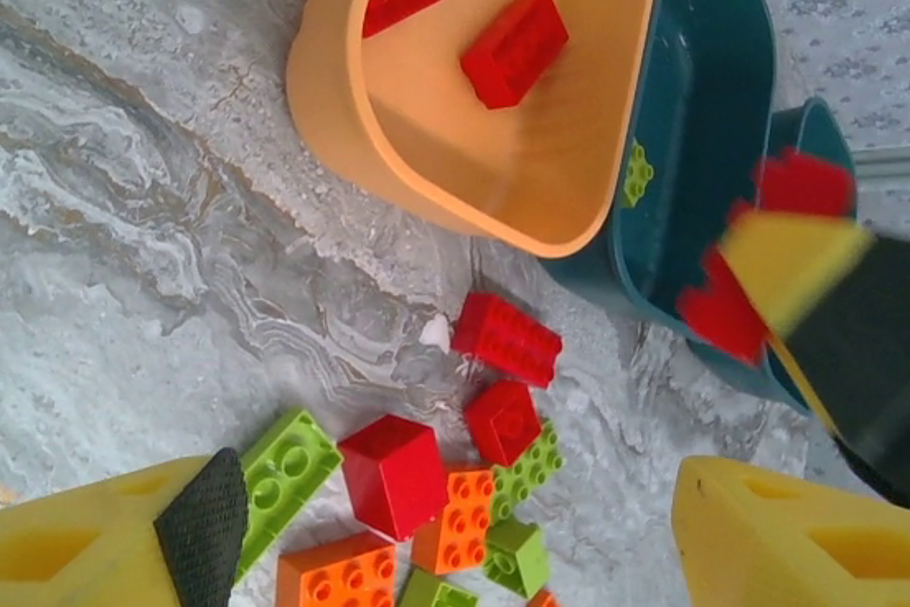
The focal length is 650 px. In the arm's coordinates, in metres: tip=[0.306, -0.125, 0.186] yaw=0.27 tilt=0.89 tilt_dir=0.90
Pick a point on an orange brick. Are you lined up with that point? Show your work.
Orange brick: at (332, 586)
Going straight down, the gripper lands at: (93, 362)
Offset right in the image ≈ 0.083 m
Offset up in the image ≈ -0.096 m
Image right, in the arm's axes = (cos(yaw), sin(yaw)) = (cos(0.27), sin(0.27)) = (0.964, 0.267)
Image up, in the arm's axes = (-sin(yaw), cos(yaw)) = (-0.267, 0.964)
Move = offset right · image right + offset up · image up = 0.083 · (0.964, 0.267) + (-0.096) · (-0.267, 0.964) = (0.106, -0.070) m
New position = tip + move = (0.306, -0.125) + (0.106, -0.070) = (0.412, -0.195) m
Distance to move = √(0.106² + (-0.070)²) = 0.127 m
Lined up (within 0.02 m)? 0.127 ≥ 0.02, so no
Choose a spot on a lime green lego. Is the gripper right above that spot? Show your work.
Lime green lego: at (295, 457)
Going straight down, the gripper lands at: (93, 362)
Offset right in the image ≈ 0.074 m
Offset up in the image ≈ -0.045 m
Image right, in the arm's axes = (cos(yaw), sin(yaw)) = (cos(0.27), sin(0.27)) = (0.964, 0.267)
Image up, in the arm's axes = (-sin(yaw), cos(yaw)) = (-0.267, 0.964)
Move = offset right · image right + offset up · image up = 0.074 · (0.964, 0.267) + (-0.045) · (-0.267, 0.964) = (0.083, -0.024) m
New position = tip + move = (0.306, -0.125) + (0.083, -0.024) = (0.389, -0.149) m
Distance to move = √(0.083² + (-0.024)²) = 0.086 m
Lined up (within 0.02 m)? 0.086 ≥ 0.02, so no
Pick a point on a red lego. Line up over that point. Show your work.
Red lego: at (520, 45)
Going straight down, the gripper lands at: (93, 362)
Offset right in the image ≈ 0.187 m
Offset up in the image ≈ 0.144 m
Image right, in the arm's axes = (cos(yaw), sin(yaw)) = (cos(0.27), sin(0.27)) = (0.964, 0.267)
Image up, in the arm's axes = (-sin(yaw), cos(yaw)) = (-0.267, 0.964)
Move = offset right · image right + offset up · image up = 0.187 · (0.964, 0.267) + 0.144 · (-0.267, 0.964) = (0.142, 0.189) m
New position = tip + move = (0.306, -0.125) + (0.142, 0.189) = (0.448, 0.064) m
Distance to move = √(0.142² + 0.189²) = 0.236 m
Lined up before the move (within 0.02 m)? 0.236 ≥ 0.02, so no
